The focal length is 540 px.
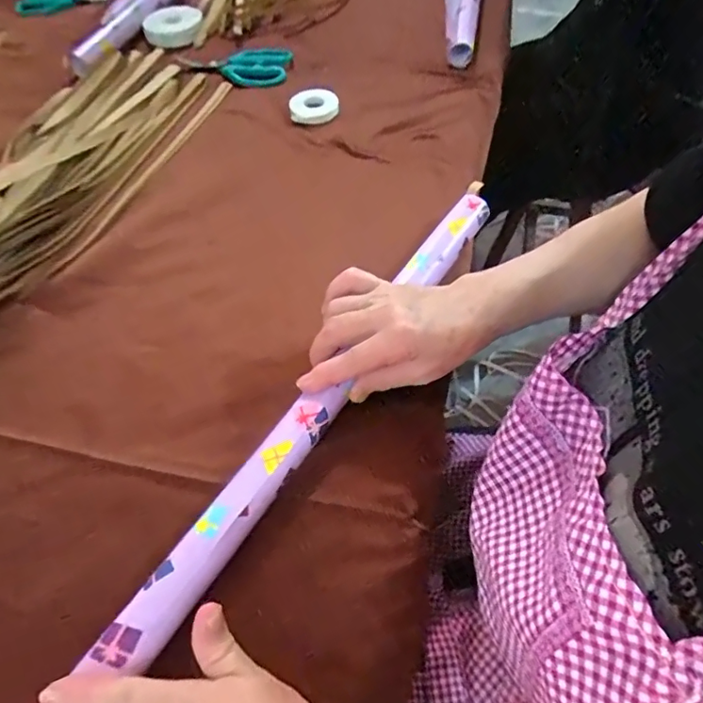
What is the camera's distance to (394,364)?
0.38 meters

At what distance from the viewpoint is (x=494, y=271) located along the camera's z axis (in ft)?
1.40

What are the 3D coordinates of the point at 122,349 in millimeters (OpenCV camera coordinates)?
(-195, -2, 459)

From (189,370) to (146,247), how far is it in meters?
0.14

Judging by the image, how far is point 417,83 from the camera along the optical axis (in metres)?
0.66

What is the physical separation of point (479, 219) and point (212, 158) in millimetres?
303

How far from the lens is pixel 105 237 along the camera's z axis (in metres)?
0.53

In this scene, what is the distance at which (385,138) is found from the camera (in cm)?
59.1

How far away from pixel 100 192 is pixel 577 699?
581 millimetres

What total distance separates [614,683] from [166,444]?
31.8 centimetres

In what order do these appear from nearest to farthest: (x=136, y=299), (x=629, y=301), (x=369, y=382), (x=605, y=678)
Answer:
(x=605, y=678)
(x=629, y=301)
(x=369, y=382)
(x=136, y=299)

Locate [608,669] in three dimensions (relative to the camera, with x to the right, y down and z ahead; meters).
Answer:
(0.098, 0.122, 0.207)

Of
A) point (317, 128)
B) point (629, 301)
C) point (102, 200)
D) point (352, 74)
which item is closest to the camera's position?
point (629, 301)

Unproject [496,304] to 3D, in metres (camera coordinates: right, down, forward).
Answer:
(0.106, -0.034, 0.397)

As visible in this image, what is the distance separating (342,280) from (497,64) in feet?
1.51

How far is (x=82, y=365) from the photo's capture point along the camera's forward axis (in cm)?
45.0

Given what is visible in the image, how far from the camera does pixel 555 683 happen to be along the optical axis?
228mm

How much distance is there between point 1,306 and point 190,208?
0.628 ft

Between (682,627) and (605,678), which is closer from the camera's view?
(682,627)

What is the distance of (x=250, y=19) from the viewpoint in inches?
29.43

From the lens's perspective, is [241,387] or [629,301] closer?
[629,301]

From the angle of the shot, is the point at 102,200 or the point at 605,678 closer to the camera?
the point at 605,678

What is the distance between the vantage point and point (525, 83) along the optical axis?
39.17 inches
